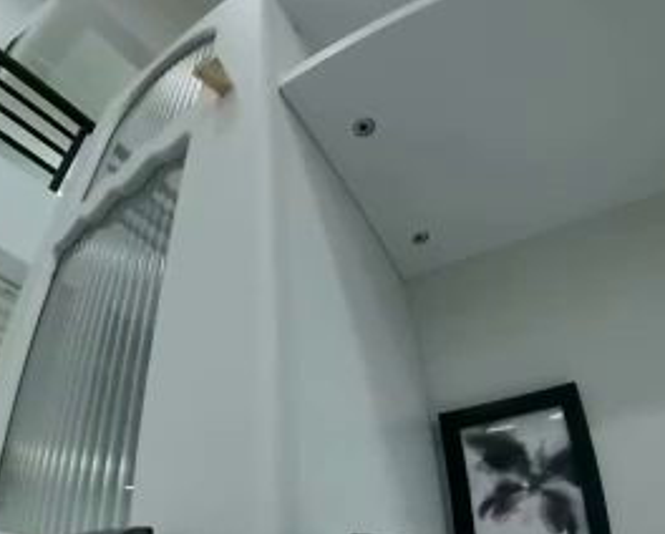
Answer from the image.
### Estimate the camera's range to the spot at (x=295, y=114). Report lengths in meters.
~0.255 m.

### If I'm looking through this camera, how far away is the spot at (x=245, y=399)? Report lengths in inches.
~4.0 in.

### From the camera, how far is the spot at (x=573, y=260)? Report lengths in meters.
~0.335 m.

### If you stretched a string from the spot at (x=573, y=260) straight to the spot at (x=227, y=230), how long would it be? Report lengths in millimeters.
~323 mm.

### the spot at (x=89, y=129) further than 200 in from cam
Nope.

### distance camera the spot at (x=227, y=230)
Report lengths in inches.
~5.5 in.

